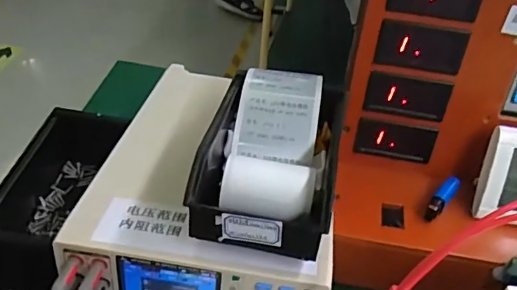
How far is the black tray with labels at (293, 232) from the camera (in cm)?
41.7
